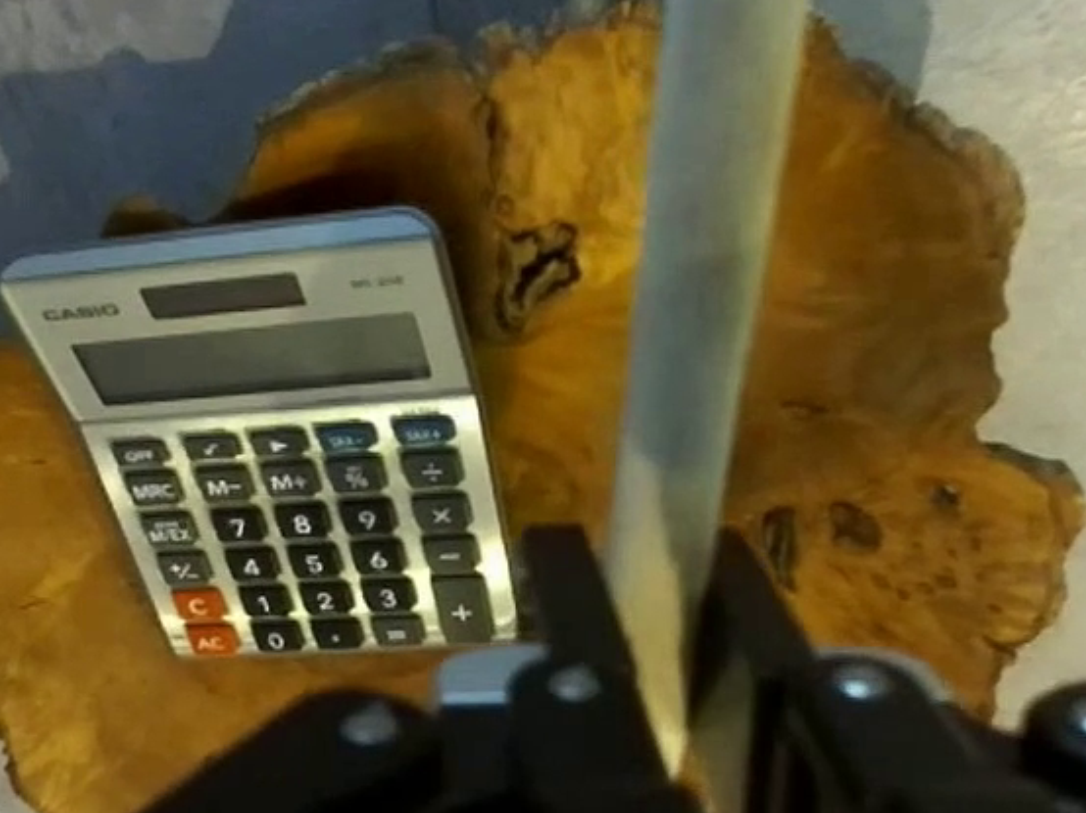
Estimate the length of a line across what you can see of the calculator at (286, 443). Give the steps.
Actual span ≈ 9.6 cm
Edge pixels: (96, 473), (481, 413)
Apparent span = √((481 - 96)² + (473 - 413)²) = 390 px
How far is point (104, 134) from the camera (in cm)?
36.8
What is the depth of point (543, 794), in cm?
10.4
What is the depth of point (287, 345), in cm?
31.6
